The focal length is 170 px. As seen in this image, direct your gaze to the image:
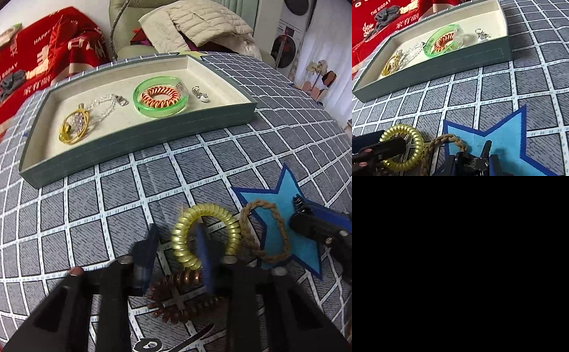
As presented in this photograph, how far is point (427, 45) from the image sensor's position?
299mm

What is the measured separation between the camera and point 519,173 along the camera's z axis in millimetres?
110

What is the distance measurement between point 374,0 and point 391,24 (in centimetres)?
69.6

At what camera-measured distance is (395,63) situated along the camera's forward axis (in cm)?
31.8

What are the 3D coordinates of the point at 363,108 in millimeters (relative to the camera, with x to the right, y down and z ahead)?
(-188, 31, 287)

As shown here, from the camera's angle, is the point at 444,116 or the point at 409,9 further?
the point at 409,9

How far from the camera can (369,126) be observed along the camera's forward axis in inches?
9.26

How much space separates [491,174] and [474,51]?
0.148 m

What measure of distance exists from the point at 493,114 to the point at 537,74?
6.9 centimetres

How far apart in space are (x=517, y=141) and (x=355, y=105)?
33.4 cm

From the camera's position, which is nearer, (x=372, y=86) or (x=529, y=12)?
(x=372, y=86)

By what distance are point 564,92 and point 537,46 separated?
8.6 cm

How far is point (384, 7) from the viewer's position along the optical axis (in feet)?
5.004

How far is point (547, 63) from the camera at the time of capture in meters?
0.179

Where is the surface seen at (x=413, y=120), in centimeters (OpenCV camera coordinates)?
(-5.9, 3.9, 20.0)

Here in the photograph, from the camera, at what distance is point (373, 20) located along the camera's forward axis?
1.607 meters

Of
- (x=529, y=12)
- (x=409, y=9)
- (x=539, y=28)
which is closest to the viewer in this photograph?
(x=539, y=28)

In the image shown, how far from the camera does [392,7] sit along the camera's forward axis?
1.391 meters

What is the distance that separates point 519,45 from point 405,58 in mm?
228

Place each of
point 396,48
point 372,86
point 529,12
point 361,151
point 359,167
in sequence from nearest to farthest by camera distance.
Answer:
point 359,167 → point 361,151 → point 372,86 → point 529,12 → point 396,48

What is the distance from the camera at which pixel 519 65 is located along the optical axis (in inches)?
7.70

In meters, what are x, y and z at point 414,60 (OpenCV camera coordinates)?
(-0.087, -0.054, 0.312)

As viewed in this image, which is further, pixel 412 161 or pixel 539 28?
pixel 539 28
